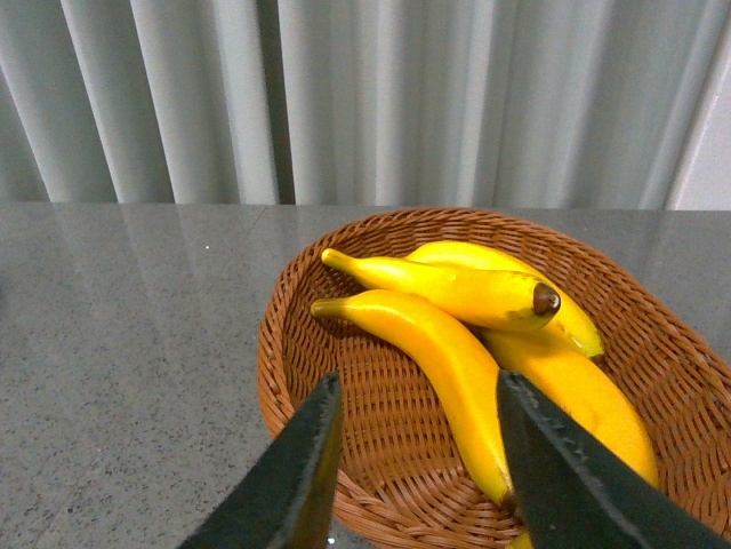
Say the depth of the surface at (418, 286).
Approximately 34.3 cm
Estimate the distance that separates the surface at (41, 62) and the surface at (418, 286).
Approximately 58.0 cm
How much larger is the depth of the surface at (41, 62) than that of the surface at (543, 308)?
Approximately 32.8 cm
What's the front-to-back distance from the surface at (578, 415) to the surface at (138, 260), relative to the camera?
Approximately 25.7 cm
Let me know the depth of the surface at (66, 137).
Approximately 62.5 cm
Could you estimate how far the surface at (658, 249) is from the camera?
Approximately 52.2 cm
